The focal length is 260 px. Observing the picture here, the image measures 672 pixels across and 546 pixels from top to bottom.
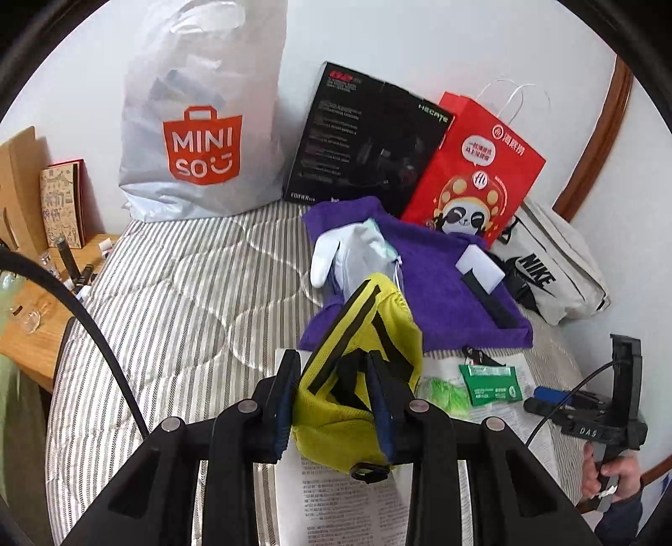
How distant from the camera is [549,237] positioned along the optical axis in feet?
1.30

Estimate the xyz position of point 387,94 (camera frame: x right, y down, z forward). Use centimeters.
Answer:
(7.7, -27.4, 27.6)

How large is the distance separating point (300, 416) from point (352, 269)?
190 mm

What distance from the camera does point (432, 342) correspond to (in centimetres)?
26.3

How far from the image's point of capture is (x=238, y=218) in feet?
1.12

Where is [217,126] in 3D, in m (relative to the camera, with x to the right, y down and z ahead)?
(-0.115, -0.165, 0.201)

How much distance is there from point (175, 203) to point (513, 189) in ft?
1.89

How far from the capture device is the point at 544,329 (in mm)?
425

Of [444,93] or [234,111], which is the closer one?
[234,111]

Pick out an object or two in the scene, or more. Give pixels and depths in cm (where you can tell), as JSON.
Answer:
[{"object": "yellow mesh pouch", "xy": [361, 345]}, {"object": "red panda bag", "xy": [475, 177], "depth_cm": 37.2}, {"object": "striped bed", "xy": [168, 303], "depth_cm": 22.3}, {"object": "wooden side table", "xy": [32, 348]}, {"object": "Miniso bag", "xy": [198, 139], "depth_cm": 20.7}, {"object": "newspaper", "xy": [494, 412]}]

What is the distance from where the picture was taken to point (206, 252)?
0.28 m

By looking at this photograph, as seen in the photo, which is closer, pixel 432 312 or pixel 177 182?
pixel 177 182

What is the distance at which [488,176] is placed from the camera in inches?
14.54

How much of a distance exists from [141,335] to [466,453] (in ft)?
0.84

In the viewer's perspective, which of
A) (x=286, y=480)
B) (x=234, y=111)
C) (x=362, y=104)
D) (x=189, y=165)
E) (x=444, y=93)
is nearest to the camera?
(x=286, y=480)

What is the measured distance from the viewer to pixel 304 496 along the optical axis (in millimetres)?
148

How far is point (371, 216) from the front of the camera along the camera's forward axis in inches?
14.53

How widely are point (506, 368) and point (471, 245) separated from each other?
0.719ft
